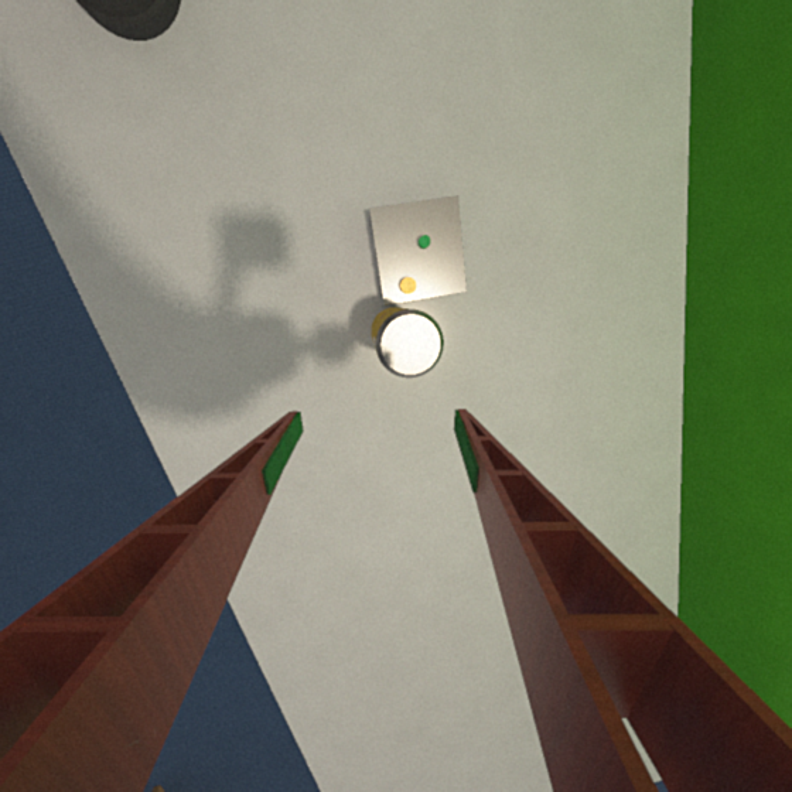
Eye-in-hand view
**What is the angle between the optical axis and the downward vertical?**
Roughly 17°.

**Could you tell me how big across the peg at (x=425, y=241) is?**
Roughly 1.1 cm.

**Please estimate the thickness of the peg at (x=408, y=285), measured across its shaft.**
Roughly 1.6 cm.

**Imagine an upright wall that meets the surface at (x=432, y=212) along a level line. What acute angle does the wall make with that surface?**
Roughly 90°.

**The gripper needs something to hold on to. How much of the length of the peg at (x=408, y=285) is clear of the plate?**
Roughly 0.9 cm.

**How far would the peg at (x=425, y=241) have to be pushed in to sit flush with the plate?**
Roughly 1.0 cm.

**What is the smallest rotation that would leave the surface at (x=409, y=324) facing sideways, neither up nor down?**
Roughly 90°.

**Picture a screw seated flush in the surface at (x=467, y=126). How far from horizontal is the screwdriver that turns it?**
Roughly 90°.

